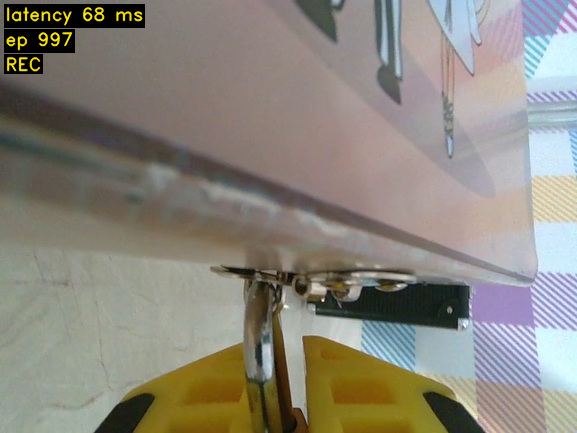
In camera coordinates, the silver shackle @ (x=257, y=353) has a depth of 2.5in.
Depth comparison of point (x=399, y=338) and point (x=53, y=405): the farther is point (x=399, y=338).
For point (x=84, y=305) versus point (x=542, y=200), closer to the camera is point (x=84, y=305).
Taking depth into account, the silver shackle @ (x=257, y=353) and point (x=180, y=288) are 6.3in apart.
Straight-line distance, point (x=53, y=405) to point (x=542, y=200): 28.9in.
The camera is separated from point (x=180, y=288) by 8.4in.
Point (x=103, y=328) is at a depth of 6.1in.
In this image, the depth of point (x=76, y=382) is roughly 5.6in.
